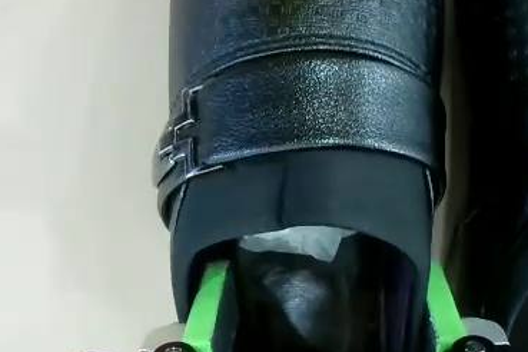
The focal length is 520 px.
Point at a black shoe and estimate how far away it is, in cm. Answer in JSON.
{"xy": [298, 165], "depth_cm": 11.1}
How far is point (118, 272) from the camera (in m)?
0.222
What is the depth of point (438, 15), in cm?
13.8
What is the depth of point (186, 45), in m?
0.133
